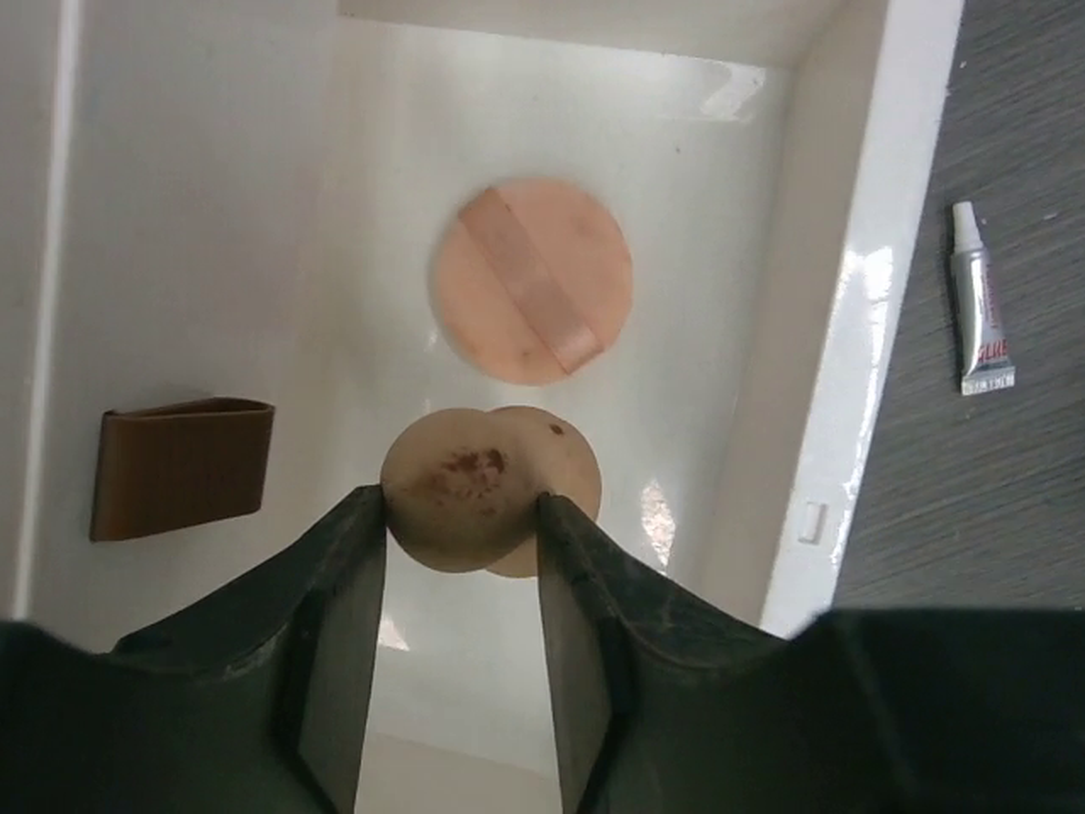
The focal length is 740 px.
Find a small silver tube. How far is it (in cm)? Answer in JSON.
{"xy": [987, 372], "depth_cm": 27.1}
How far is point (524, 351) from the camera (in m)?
0.213
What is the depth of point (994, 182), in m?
0.267
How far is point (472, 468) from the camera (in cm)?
14.0
